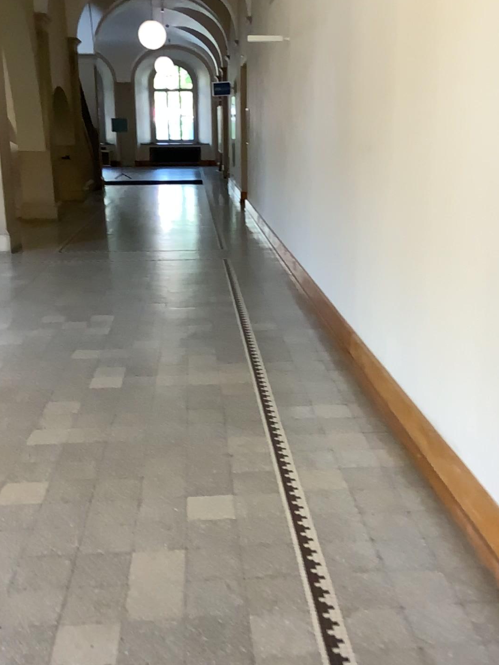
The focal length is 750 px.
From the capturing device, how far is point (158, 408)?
417 centimetres

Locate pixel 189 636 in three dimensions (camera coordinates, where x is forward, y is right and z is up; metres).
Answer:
(2.33, -0.18, -0.93)

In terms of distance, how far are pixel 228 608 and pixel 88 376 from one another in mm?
2465

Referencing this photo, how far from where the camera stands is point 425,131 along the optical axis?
10.9 feet

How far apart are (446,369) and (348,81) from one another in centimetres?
247

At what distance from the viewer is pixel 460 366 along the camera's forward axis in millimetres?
2975

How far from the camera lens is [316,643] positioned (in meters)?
2.30

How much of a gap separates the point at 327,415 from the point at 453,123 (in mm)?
1750

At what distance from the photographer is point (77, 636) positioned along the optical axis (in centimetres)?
233

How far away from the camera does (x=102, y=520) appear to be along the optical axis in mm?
2995

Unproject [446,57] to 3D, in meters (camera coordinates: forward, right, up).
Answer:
(3.01, 0.81, 1.13)

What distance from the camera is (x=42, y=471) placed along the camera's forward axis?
135 inches

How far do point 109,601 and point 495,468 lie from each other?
140cm

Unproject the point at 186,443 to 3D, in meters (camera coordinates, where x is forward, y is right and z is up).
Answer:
(3.71, -0.31, -0.55)

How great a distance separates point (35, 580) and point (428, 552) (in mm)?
1405

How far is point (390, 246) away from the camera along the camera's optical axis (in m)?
3.99

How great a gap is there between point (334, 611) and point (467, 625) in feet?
1.36

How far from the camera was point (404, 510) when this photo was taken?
307 centimetres
